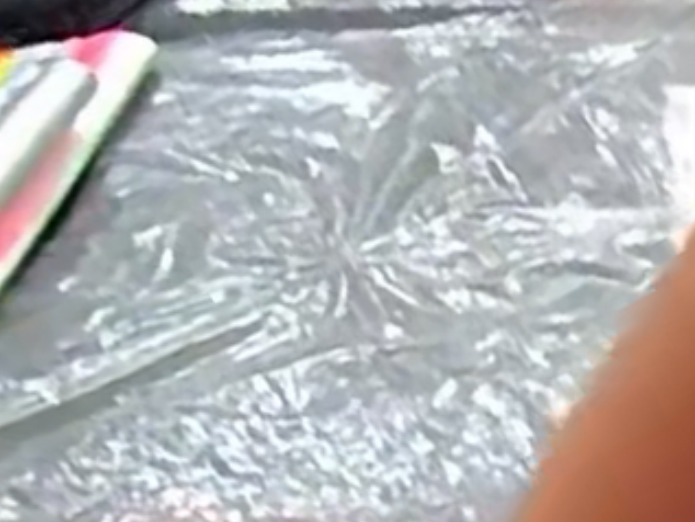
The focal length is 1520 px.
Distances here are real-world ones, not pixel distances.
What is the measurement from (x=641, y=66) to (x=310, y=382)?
34.1 centimetres

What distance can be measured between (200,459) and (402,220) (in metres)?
0.21

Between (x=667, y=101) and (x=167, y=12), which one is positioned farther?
(x=167, y=12)

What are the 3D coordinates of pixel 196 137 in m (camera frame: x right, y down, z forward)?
(-0.097, -0.079, 0.984)

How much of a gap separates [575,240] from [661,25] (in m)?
0.25

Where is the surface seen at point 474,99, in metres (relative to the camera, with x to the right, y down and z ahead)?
(0.080, -0.101, 0.957)

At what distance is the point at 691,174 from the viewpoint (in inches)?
33.87

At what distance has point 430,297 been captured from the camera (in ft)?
2.66

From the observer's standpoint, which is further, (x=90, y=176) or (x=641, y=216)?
(x=90, y=176)

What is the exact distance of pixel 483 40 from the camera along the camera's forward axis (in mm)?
1025

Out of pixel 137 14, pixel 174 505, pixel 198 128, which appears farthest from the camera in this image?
pixel 137 14

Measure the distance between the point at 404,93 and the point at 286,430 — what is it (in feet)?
1.03

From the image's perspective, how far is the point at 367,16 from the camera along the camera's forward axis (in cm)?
111.2

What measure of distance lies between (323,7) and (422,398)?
1.499 ft

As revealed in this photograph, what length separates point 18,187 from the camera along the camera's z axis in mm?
932

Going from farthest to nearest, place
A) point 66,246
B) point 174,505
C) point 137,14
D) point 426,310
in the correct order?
point 137,14 → point 66,246 → point 426,310 → point 174,505

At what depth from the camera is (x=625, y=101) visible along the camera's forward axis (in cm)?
93.4

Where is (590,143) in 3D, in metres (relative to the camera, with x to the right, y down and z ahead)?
(0.146, -0.070, 0.908)

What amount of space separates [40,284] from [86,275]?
2.6 cm

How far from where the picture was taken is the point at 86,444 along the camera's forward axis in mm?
752

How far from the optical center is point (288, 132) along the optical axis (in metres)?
0.98

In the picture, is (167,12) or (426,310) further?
(167,12)

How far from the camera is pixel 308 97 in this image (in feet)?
3.31
